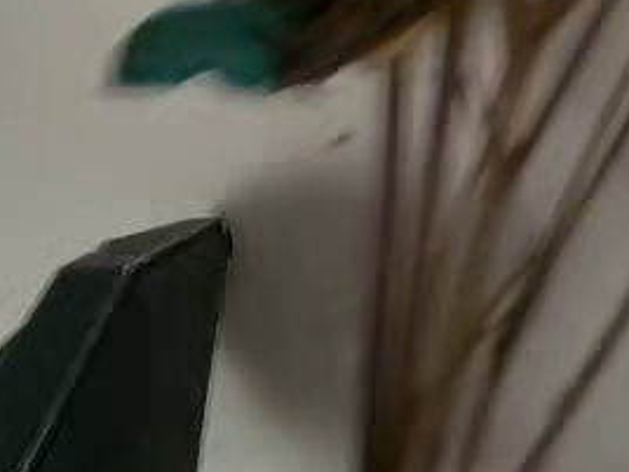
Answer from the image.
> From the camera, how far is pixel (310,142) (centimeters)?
Approximately 10.6 centimeters.
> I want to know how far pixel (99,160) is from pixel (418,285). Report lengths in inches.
Roughly 1.6 inches in a straight line.
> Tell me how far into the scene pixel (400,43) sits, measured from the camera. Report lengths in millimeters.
Looks like 93 millimeters.
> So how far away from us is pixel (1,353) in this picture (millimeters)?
It's about 75 millimeters away.
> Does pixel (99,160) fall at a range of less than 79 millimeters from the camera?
No
